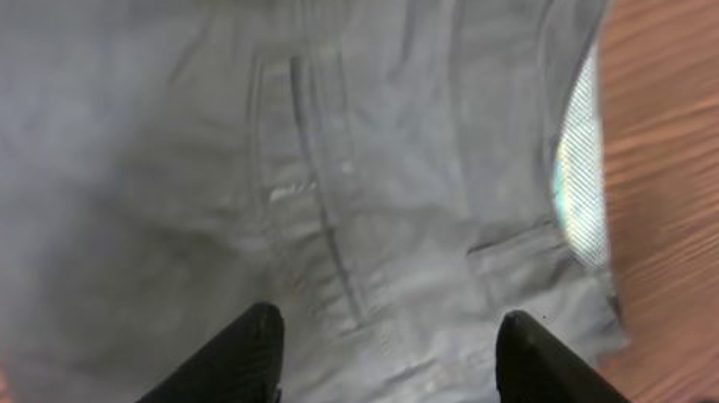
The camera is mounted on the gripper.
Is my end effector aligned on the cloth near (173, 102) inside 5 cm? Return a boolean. false
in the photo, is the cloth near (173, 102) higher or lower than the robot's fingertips higher
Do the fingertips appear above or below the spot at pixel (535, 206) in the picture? below
